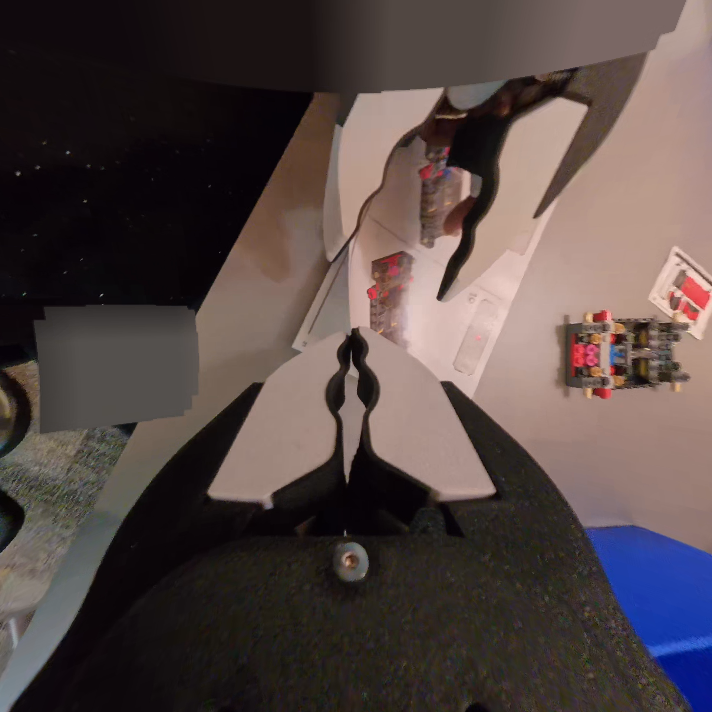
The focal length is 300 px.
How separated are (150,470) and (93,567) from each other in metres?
0.06

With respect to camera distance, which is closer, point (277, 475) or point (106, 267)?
point (277, 475)

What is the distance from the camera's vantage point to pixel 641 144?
9.45 inches

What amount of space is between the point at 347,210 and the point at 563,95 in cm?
9.0

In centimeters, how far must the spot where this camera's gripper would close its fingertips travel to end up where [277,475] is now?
8.6

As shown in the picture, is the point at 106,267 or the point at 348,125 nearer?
the point at 348,125

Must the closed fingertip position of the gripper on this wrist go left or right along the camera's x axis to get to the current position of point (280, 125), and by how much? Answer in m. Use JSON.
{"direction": "left", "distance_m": 0.047}

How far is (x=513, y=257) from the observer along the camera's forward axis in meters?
0.22

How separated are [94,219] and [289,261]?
0.12 meters

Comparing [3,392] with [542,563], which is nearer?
[542,563]

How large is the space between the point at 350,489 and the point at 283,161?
21.1 centimetres

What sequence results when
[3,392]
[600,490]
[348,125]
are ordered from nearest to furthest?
[348,125] → [600,490] → [3,392]

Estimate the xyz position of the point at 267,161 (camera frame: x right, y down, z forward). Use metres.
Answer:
(-0.057, -0.125, 0.192)

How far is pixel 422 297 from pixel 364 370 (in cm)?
12.0

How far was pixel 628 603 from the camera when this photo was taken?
15.6 cm

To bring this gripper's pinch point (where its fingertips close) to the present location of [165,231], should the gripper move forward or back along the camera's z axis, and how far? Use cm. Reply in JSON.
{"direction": "forward", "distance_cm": 6.0}

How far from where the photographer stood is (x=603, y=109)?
0.372ft

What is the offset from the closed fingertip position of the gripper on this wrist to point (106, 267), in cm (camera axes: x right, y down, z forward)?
(-16.9, -5.1, 6.0)

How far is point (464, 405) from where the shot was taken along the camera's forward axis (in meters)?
0.09

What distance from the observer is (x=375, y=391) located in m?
0.09

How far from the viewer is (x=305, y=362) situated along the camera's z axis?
104 millimetres

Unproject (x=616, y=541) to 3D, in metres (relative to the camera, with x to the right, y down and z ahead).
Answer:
(0.192, 0.136, 0.220)

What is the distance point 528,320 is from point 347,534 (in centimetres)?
20.0

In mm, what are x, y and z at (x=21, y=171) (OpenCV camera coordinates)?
(-170, -93, 152)

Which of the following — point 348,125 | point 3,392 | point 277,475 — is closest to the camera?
point 277,475

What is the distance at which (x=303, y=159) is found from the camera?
185mm

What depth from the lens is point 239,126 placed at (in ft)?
0.60
